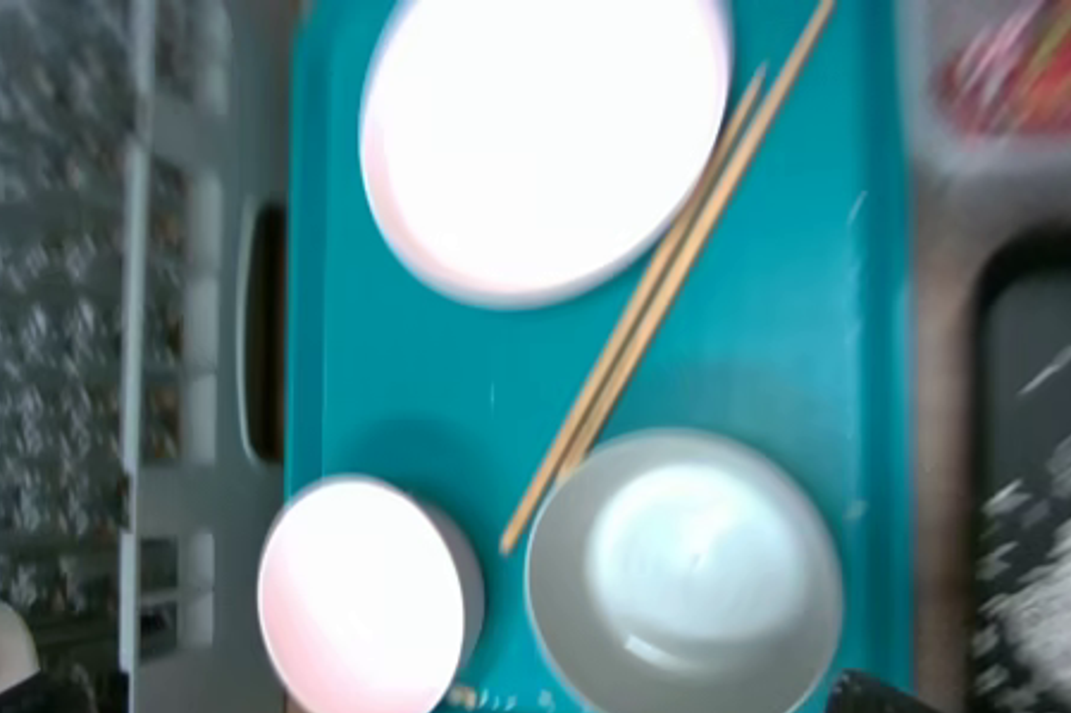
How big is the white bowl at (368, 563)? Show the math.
True span ≈ 11.9 cm
Edges: (308, 710), (417, 503)
Span in the image = sqrt((417 - 308)^2 + (710 - 503)^2) = 234 px
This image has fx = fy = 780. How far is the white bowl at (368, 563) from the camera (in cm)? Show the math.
Distance = focal length * true span / span in the image = 780 * 11.9 / 234 = 39.7 cm
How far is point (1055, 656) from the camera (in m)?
0.28
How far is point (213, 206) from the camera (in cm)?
41.1
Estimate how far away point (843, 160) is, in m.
0.32
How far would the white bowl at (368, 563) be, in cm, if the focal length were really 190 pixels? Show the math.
Distance = focal length * true span / span in the image = 190 * 11.9 / 234 = 9.7 cm
